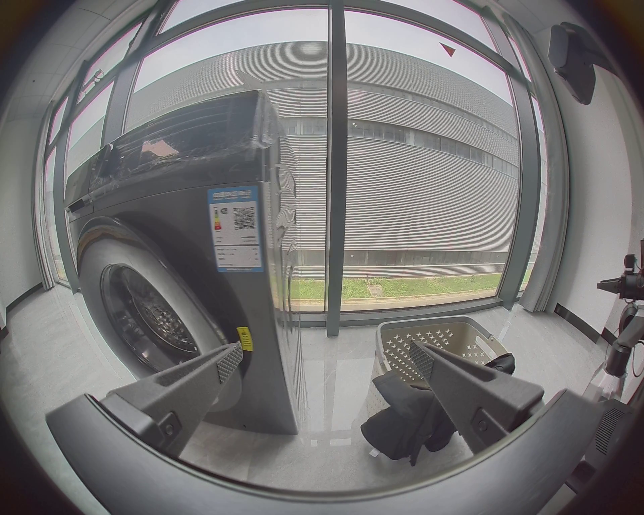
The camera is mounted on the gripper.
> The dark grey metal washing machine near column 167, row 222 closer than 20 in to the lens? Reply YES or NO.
YES
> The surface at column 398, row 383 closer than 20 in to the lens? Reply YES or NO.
YES
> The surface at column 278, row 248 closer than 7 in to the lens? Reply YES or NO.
NO
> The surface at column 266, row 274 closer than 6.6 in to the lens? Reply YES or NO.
NO
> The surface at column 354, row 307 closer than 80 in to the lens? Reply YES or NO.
YES
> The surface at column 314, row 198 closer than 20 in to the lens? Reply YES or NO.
NO
